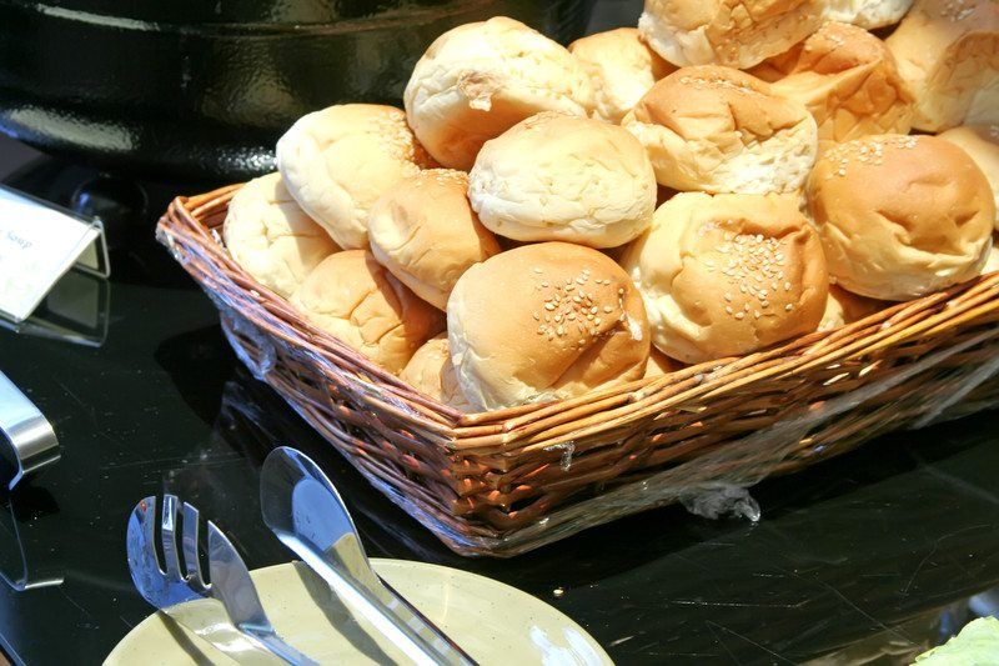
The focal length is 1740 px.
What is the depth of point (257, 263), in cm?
80.2
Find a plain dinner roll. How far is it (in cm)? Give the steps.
Pixel: (728, 275)
Endpoints: (636, 283), (823, 265)
Size in the image = sqrt((823 - 636)**2 + (283 - 265)**2) = 188 px
Real size ~ 7.8 cm
Distance from the camera = focal length * real size / size in the image = 1740 * 7.8 / 188 = 72.2 cm
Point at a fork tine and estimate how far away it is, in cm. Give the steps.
Pixel: (170, 536)
Endpoints: (167, 494), (172, 577)
Size in the image = sqrt((172 - 167)**2 + (577 - 494)**2) = 83 px
Real size ~ 3.3 cm
Distance from the camera = focal length * real size / size in the image = 1740 * 3.3 / 83 = 69.2 cm
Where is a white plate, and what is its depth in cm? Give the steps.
Pixel: (349, 637)
Endpoints: (131, 630), (596, 641)
Size in the image = sqrt((596 - 131)**2 + (641 - 630)**2) = 465 px
Real size ~ 17.6 cm
Distance from the camera = focal length * real size / size in the image = 1740 * 17.6 / 465 = 65.9 cm
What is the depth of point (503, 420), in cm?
67.0
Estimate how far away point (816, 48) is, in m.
0.82
